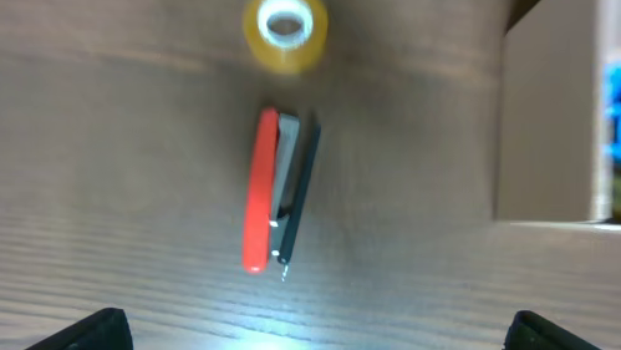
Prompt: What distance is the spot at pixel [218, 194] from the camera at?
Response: 269 mm

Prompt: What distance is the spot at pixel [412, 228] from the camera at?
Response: 269 mm

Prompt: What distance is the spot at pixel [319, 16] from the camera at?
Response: 268 mm

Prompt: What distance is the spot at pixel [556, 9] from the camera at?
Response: 218 mm

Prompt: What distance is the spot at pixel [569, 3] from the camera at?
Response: 206 mm

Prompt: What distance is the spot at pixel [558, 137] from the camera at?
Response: 203 mm

